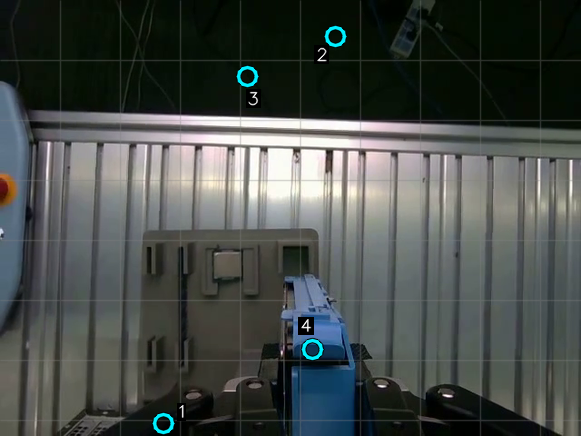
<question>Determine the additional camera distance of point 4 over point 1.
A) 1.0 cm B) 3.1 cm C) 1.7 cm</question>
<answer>B</answer>
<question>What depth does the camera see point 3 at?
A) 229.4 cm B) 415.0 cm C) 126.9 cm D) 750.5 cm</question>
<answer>C</answer>
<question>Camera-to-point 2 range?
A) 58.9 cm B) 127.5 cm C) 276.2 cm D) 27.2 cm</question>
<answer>B</answer>
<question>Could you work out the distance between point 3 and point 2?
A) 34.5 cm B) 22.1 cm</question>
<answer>A</answer>
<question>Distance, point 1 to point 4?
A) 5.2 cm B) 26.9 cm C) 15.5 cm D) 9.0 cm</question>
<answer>A</answer>
